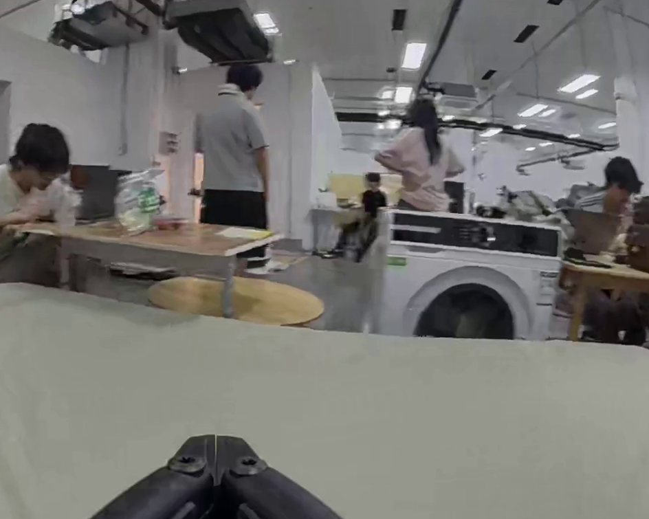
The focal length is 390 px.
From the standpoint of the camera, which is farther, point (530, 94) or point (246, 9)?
point (530, 94)

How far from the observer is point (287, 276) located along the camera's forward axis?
4372 mm

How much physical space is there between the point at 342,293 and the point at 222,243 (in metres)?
2.936

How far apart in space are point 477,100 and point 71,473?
28.780ft

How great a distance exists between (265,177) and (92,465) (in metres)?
2.226

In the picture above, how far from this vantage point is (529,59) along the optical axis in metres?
7.335

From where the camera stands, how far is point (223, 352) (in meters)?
0.699

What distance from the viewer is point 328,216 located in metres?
6.362

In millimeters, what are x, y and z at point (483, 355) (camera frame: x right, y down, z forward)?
(354, 200, 807)

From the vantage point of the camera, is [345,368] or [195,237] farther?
[195,237]

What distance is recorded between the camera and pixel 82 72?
180.92 inches

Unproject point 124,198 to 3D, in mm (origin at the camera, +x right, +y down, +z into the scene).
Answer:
(-556, -179, 991)

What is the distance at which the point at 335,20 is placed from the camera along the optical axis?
703.1 centimetres

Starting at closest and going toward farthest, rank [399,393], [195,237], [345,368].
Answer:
[399,393]
[345,368]
[195,237]

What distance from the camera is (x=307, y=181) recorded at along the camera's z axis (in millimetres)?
6131

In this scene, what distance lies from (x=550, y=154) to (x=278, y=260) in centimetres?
623.4

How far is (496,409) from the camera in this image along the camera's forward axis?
0.564m

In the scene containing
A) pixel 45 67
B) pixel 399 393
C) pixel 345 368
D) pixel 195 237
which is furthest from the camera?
pixel 45 67

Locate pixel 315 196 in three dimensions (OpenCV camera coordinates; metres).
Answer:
(-0.131, -1.026, 6.373)

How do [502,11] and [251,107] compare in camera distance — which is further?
[502,11]

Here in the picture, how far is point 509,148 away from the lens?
24.364 ft

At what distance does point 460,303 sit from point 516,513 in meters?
0.946

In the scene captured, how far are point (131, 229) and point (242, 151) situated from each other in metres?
1.377
